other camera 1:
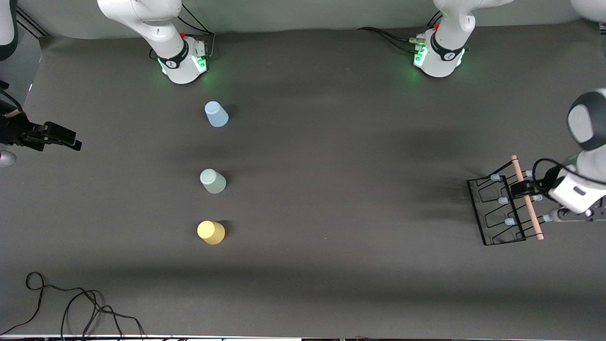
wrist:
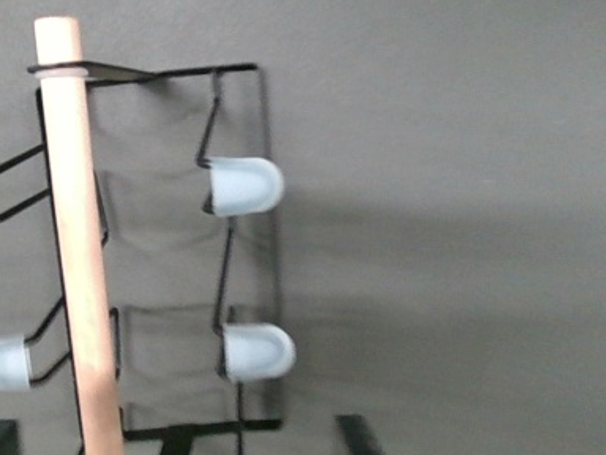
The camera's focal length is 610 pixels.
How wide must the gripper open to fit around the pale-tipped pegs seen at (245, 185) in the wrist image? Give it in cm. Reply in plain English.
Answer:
The width of the pale-tipped pegs seen at (245, 185) in the wrist image is 2.5 cm.
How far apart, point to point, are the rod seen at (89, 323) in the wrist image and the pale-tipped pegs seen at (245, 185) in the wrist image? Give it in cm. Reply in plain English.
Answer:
The segment joining the rod seen at (89, 323) in the wrist image and the pale-tipped pegs seen at (245, 185) in the wrist image has a length of 7.1 cm.
